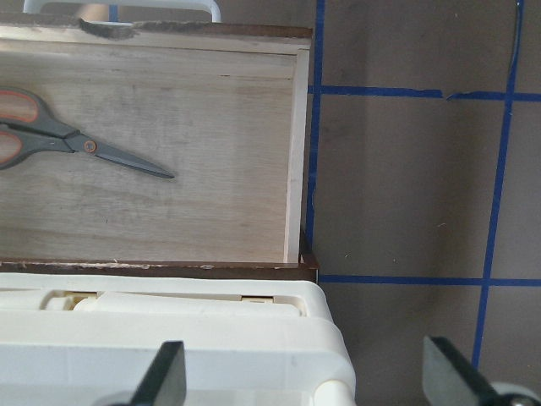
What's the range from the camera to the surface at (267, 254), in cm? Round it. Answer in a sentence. The depth is 37 cm.
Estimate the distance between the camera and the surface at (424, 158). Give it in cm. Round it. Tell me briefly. About 48 cm from the camera.
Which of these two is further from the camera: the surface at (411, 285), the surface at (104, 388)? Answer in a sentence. My answer is the surface at (411, 285).
